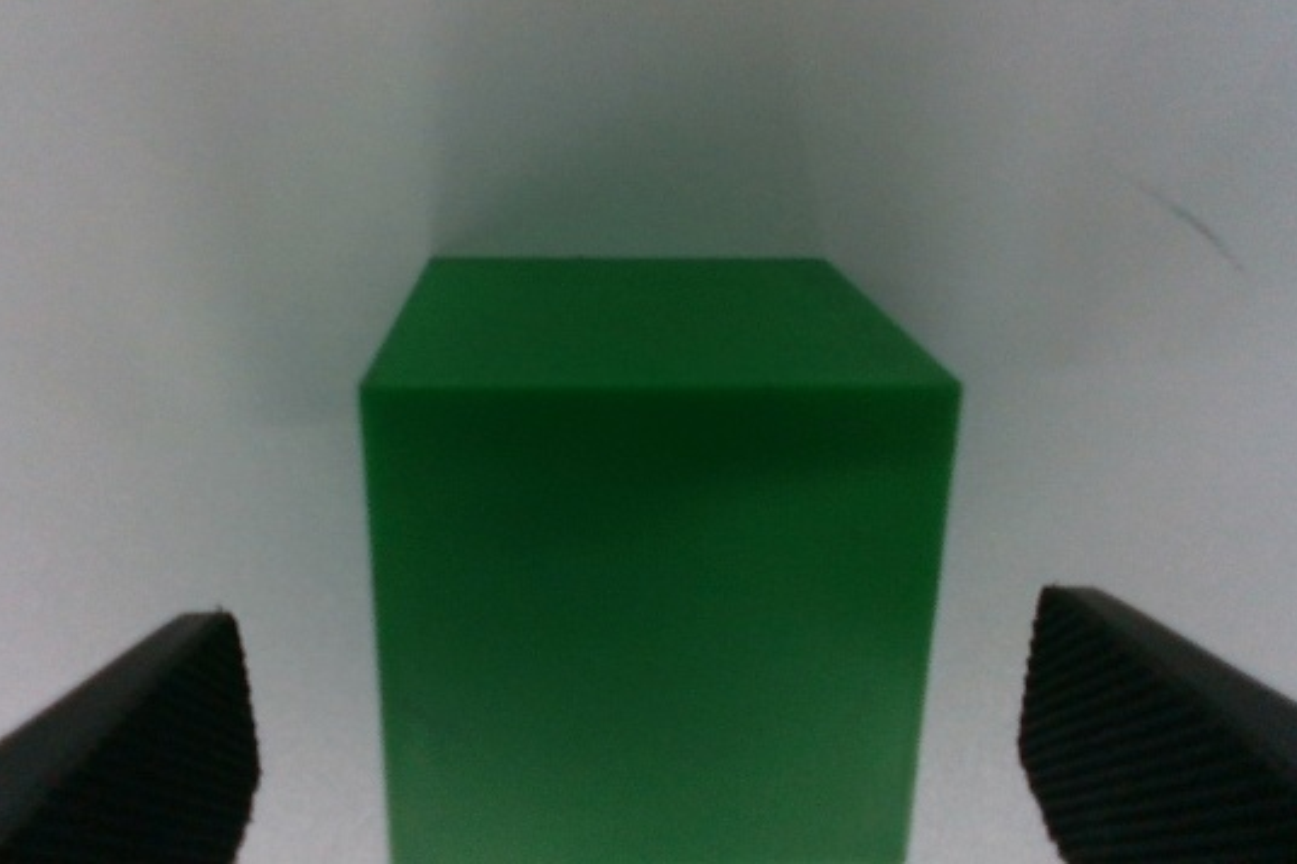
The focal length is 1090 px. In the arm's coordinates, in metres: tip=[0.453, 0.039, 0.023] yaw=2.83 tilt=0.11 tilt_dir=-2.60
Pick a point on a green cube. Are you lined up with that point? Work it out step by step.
Green cube: pixel (661, 598)
Where the gripper would land: (643, 691)
Error right in the image ≈ 0.001 m
Error up in the image ≈ 0.012 m
Image right, in the arm's axes = (cos(yaw), sin(yaw)) = (cos(2.83), sin(2.83)) = (-0.952, 0.307)
Image up, in the arm's axes = (-sin(yaw), cos(yaw)) = (-0.307, -0.952)
Move = error right * image right + error up * image up = 0.001 * (-0.952, 0.307) + 0.012 * (-0.307, -0.952) = (-0.005, -0.011) m
Target = tip + move = (0.453, 0.039) + (-0.005, -0.011) = (0.448, 0.028) m
Distance to move = sqrt((-0.005)^2 + (-0.011)^2) = 0.012 m
Lined up (within 0.02 m)? 0.012 < 0.02, so yes
